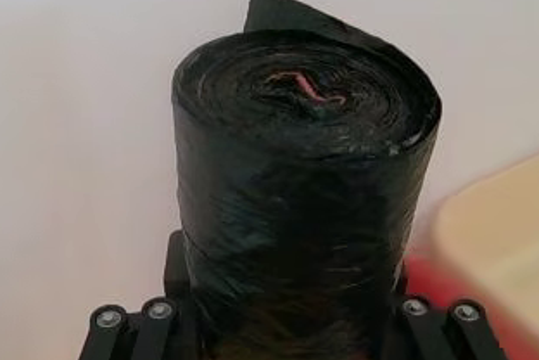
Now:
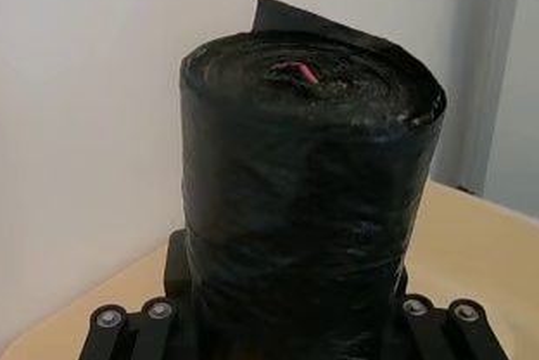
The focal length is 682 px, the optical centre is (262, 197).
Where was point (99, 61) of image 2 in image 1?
out of view
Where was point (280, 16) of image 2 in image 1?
on the gripper
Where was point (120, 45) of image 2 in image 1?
out of view
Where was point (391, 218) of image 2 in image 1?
on the gripper
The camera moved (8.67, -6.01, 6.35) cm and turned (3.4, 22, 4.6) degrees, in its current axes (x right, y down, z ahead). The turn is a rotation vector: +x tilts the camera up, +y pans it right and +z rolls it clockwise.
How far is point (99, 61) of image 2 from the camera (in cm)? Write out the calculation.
In image 1: out of view, so can't triangulate
Depth by eye ≈ 39.4 cm
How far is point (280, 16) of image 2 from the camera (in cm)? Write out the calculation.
In image 1: it moves with the camera, so can't triangulate
Depth by eye ≈ 14.8 cm
